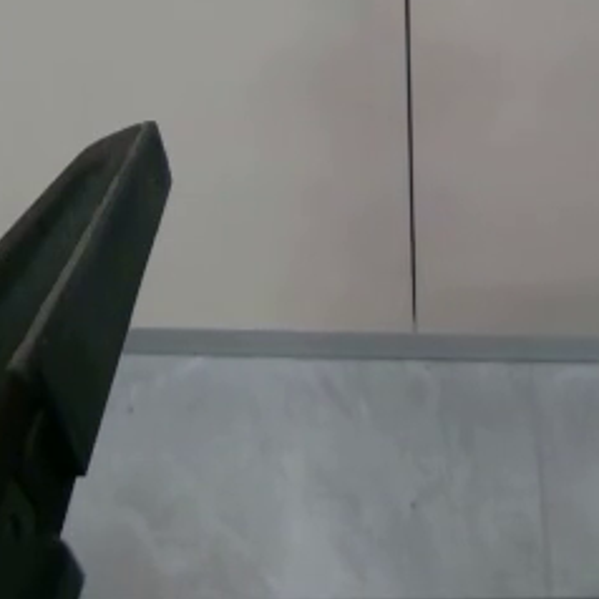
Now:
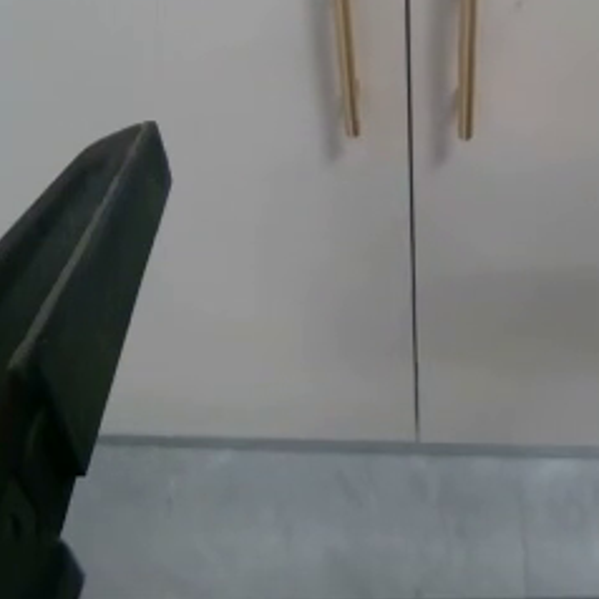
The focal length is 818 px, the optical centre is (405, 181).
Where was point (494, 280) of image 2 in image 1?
[506, 105]
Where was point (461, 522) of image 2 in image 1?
[466, 431]
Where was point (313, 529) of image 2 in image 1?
[294, 439]
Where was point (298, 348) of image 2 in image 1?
[273, 205]
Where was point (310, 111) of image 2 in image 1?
out of view
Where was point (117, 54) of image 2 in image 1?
out of view
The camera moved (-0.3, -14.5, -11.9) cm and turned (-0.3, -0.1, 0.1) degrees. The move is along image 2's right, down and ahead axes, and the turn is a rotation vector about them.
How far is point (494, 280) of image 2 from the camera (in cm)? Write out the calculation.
Match in image 1: (506, 105)
Lens distortion: small
With the camera's turn undone = (506, 105) rotated by (0.3, 0.1, -0.1) degrees = (507, 100)
Shift in y = 100 - 280 = -180 px
Pixels from centre = 100 - 181 = -81 px
Depth = (focal length × move down - pixels from centre × move ahead) / shift = (818 × (-14.5) - (-81) × (-11.9)) / (-180) = (-11861 - 963.9) / (-180) = -12824.9 / (-180) = 71.2 cm
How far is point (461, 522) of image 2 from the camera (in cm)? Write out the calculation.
Match in image 1: (466, 431)
Lens distortion: small
With the camera's turn undone = (466, 431) rotated by (0.3, 0.1, -0.1) degrees = (468, 426)
Shift in y = 426 - 522 = -96 px
Pixels from centre = 426 - 181 = 245 px
Depth = (focal length × move down - pixels from centre × move ahead) / shift = (818 × (-14.5) - 245 × (-11.9)) / (-96) = (-11861 - (-2915.5)) / (-96) = -8945.5 / (-96) = 93.2 cm
